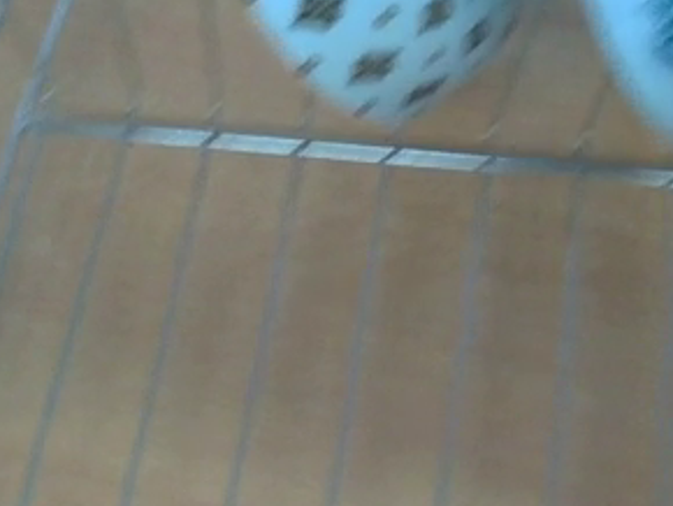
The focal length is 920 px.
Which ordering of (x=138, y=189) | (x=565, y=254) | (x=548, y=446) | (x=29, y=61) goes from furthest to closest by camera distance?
(x=29, y=61), (x=138, y=189), (x=565, y=254), (x=548, y=446)

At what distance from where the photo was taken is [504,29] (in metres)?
0.264

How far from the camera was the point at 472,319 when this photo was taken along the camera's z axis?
0.297 meters

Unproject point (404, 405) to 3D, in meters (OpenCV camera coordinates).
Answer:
(0.022, 0.048, 0.287)

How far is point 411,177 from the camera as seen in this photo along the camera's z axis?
0.324 metres

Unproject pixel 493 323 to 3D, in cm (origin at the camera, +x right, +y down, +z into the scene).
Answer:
(5.1, 2.3, 29.5)

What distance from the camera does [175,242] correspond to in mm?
327

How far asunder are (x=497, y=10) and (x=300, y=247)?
10.6 centimetres

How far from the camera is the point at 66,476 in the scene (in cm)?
29.5

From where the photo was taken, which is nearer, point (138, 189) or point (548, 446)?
point (548, 446)

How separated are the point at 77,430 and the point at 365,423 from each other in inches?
3.75

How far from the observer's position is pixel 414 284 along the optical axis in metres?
0.306

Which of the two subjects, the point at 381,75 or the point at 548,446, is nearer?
the point at 381,75

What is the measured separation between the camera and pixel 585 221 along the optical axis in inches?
12.04

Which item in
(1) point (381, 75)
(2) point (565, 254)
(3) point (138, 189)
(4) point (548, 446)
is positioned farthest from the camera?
(3) point (138, 189)

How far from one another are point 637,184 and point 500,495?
117mm

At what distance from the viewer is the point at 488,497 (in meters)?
0.270

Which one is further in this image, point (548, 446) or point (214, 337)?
point (214, 337)

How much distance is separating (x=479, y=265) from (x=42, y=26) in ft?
0.668

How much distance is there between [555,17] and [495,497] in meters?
0.181

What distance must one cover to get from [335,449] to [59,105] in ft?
0.574

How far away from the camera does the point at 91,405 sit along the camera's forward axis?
0.304 m

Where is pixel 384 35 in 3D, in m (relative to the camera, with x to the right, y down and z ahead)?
(0.013, -0.056, 0.244)
